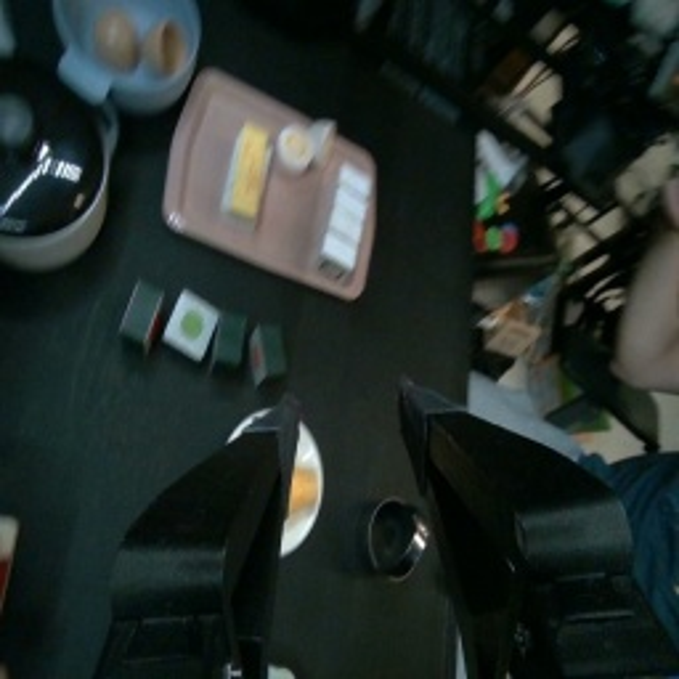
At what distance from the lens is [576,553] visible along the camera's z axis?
0.070m

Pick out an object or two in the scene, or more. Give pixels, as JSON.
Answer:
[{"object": "corn", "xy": [303, 497]}]

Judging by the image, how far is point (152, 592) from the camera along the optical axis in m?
0.070

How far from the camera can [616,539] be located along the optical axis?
2.77 inches

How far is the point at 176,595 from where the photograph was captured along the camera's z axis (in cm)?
7.0

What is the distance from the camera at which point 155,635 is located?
6.9 cm
